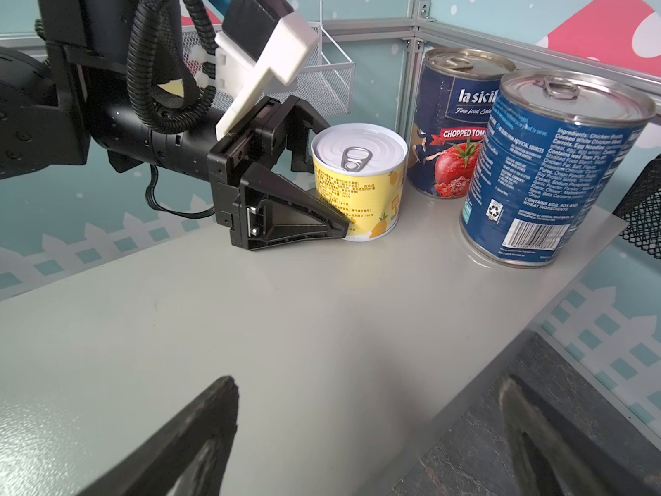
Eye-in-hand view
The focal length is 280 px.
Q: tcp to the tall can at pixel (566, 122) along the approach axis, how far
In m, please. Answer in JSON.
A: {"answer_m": 0.095}
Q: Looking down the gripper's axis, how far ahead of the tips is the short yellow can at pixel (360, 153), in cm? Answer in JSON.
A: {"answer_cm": 15.7}
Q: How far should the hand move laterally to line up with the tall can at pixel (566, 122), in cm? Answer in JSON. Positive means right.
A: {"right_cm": 10.8}
